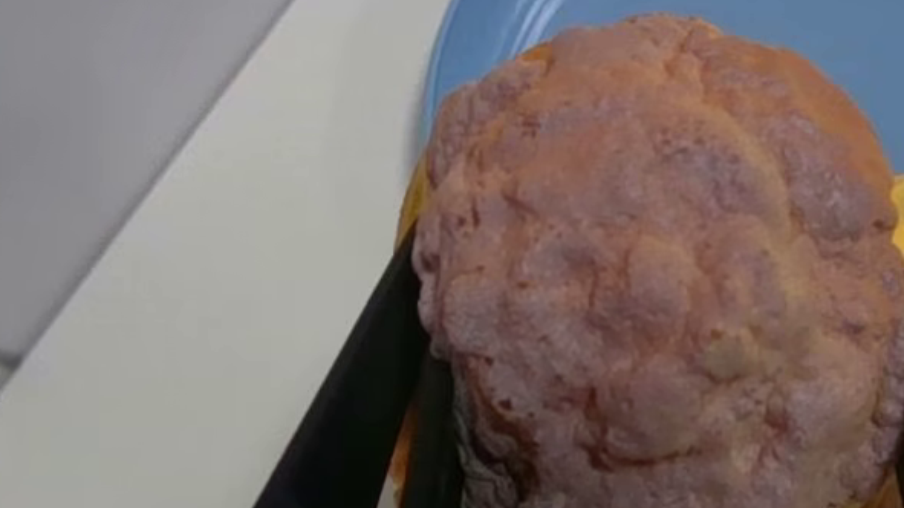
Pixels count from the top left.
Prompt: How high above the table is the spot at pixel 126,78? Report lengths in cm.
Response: It's 3.8 cm up.

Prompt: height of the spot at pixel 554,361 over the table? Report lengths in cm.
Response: It's 20.0 cm up.

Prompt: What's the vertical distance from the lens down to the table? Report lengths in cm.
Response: The camera is at 28.6 cm.

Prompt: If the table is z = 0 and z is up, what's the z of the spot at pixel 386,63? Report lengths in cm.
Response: It's 0.0 cm up.

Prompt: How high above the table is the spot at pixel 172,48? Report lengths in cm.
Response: Its height is 3.0 cm.

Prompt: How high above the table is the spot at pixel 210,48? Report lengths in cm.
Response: It's 1.7 cm up.

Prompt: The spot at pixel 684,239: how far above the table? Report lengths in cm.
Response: Its height is 19.9 cm.

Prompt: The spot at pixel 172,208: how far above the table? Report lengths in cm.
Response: Its height is 0.0 cm.

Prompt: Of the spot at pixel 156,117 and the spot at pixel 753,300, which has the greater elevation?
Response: It's the spot at pixel 753,300.

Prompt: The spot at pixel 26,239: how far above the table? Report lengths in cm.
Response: It's 3.0 cm up.

